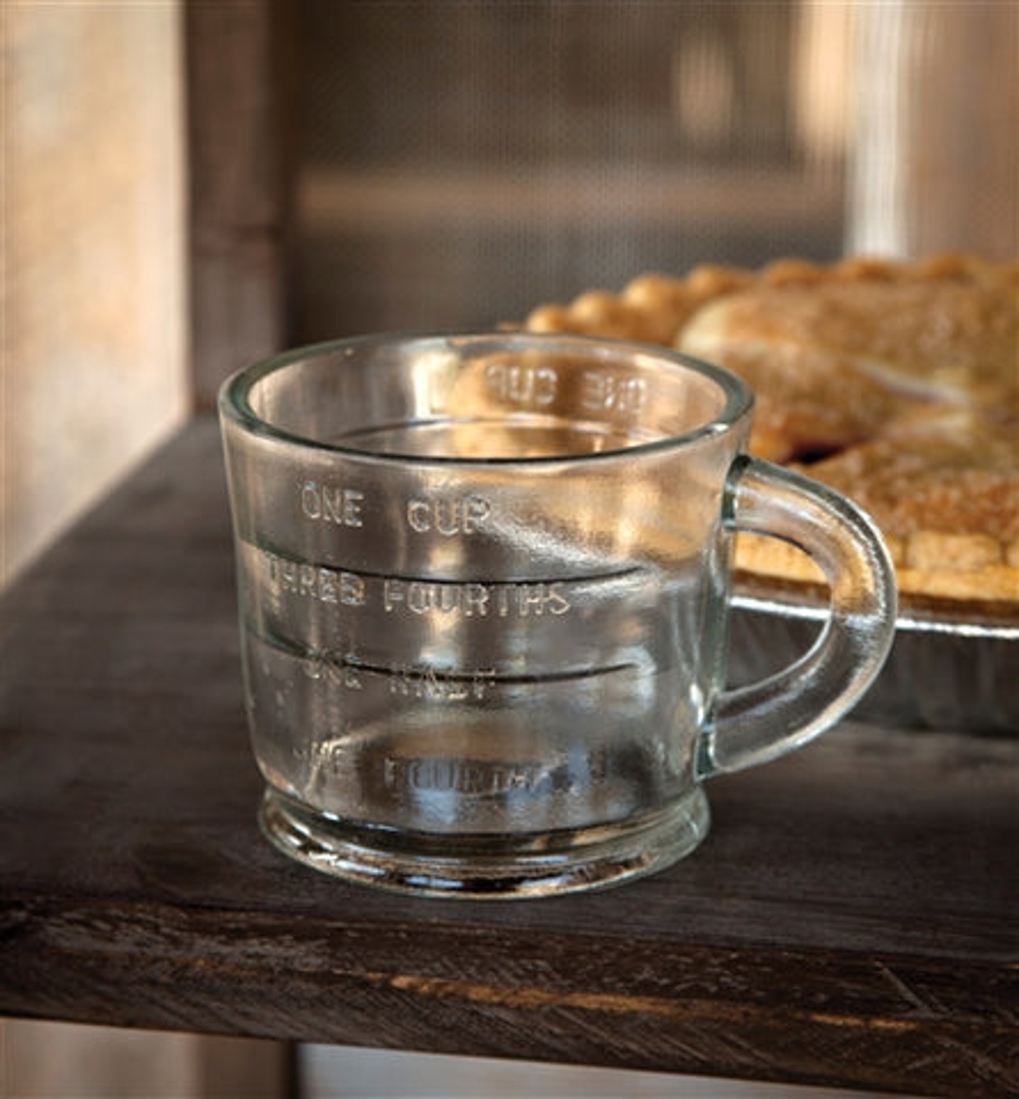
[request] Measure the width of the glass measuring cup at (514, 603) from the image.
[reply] 113 mm
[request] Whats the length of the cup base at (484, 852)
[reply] 73 mm
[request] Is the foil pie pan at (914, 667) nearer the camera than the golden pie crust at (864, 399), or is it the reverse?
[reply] the foil pie pan
